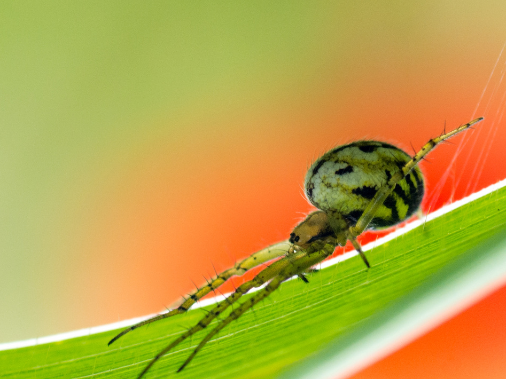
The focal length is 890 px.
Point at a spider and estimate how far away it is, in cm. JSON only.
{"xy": [337, 221], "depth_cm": 3.0}
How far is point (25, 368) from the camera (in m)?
0.019
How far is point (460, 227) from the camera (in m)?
0.019
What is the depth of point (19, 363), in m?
0.019
